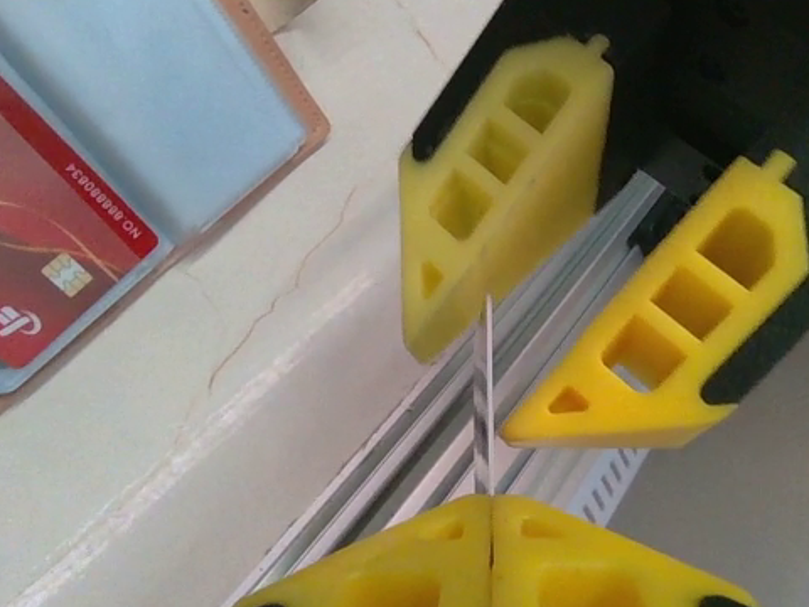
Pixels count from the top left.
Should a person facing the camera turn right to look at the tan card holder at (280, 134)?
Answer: Yes
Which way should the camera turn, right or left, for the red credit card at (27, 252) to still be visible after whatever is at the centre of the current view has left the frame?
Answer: Left
